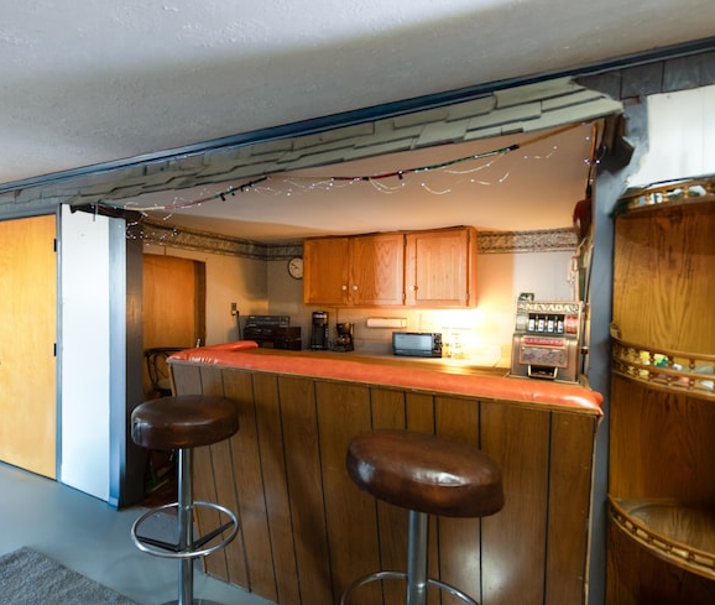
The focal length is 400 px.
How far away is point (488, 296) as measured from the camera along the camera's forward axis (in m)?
3.93

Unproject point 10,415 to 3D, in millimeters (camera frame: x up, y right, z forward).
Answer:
(-930, -2866, 3368)

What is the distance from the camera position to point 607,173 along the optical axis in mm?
1347

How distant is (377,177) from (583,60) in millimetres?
972

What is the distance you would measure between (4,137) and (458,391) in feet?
8.41

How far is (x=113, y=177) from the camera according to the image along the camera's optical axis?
2529 mm

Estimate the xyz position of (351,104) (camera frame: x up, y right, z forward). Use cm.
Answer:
(83, -2, 169)

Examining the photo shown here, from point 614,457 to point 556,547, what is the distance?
359mm

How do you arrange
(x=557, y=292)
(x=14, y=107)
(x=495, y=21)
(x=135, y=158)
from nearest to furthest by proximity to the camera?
(x=495, y=21)
(x=14, y=107)
(x=135, y=158)
(x=557, y=292)

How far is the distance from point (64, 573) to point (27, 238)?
2480mm

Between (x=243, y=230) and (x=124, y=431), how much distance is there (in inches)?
79.8

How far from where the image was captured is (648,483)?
1.35 meters

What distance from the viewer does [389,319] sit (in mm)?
4305

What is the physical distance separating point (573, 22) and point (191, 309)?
3.84 meters

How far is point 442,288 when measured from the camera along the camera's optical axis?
3725mm

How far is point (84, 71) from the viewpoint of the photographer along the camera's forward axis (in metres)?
1.47

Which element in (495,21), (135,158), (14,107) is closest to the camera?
(495,21)

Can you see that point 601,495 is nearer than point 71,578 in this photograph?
Yes

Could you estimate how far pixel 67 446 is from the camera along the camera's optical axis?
120 inches

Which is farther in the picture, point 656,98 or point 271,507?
point 271,507

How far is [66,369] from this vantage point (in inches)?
118

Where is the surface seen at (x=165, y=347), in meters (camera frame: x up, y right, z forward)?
(-0.41, -1.78, 3.77)

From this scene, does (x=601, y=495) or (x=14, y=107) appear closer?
(x=601, y=495)
